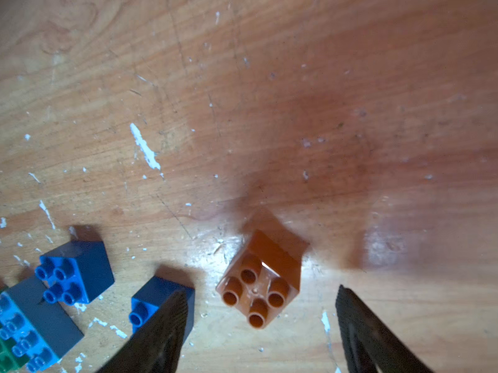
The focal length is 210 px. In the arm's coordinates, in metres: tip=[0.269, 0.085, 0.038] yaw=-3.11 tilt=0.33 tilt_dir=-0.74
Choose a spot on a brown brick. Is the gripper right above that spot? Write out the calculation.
Brown brick: pixel (258, 280)
Spot straight below the gripper: (265, 293)
Offset right in the picture ≈ -0.004 m
Offset up in the picture ≈ 0.005 m
Picture right, in the arm's axes = (cos(yaw), sin(yaw)) = (cos(-3.11), sin(-3.11)) = (-1.000, -0.032)
Picture up, in the arm's axes = (-sin(yaw), cos(yaw)) = (0.032, -1.000)
Move = offset right * picture right + offset up * picture up = -0.004 * (-1.000, -0.032) + 0.005 * (0.032, -1.000) = (0.004, -0.005) m
New position = tip + move = (0.269, 0.085) + (0.004, -0.005) = (0.273, 0.080) m
Distance to move = sqrt(0.004^2 + (-0.005)^2) = 0.006 m
Lined up (within 0.02 m)? 0.006 < 0.02, so yes
